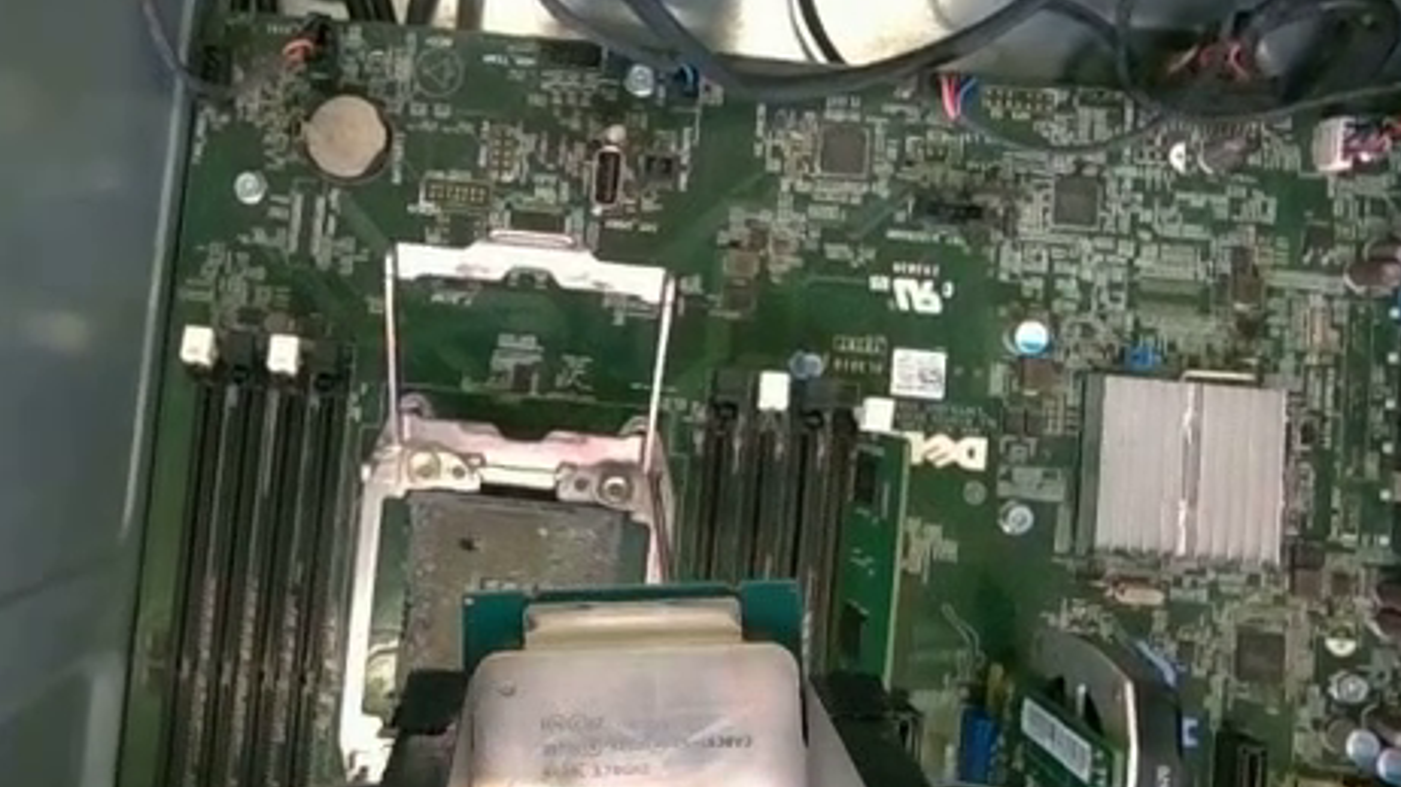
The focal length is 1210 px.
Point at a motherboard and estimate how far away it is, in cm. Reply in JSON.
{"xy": [1019, 372], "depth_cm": 29.3}
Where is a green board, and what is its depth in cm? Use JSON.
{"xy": [864, 244], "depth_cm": 29.7}
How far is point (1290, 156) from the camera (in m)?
0.296
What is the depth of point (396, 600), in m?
0.290
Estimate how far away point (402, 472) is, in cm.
29.0
